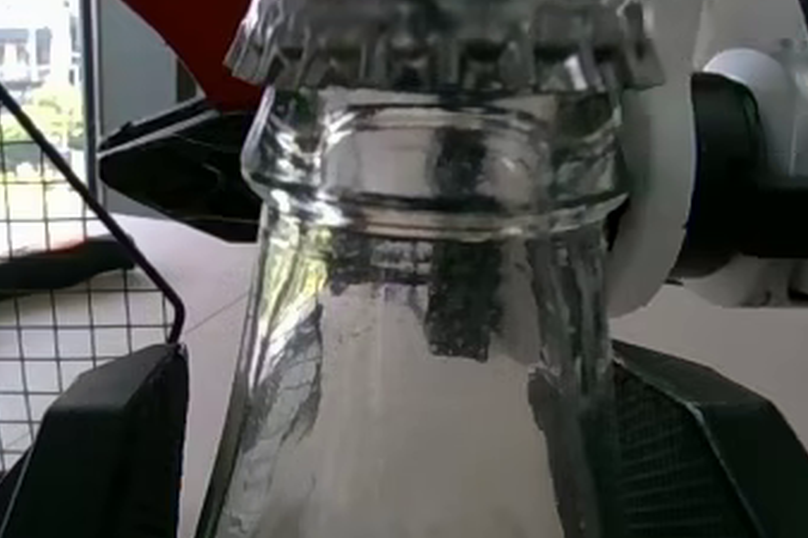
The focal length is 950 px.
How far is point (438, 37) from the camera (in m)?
0.07
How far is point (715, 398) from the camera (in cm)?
7.9
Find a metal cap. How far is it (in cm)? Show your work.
Location: (519, 56)
Endpoints: (240, 29), (649, 39)
Span in pixels = √((649 − 240)² + (39 − 29)²) = 409 px
True span ≈ 3.4 cm
Distance from the camera = focal length × true span / span in pixels = 950 × 3.4 / 409 = 7.9 cm
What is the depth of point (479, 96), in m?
0.07
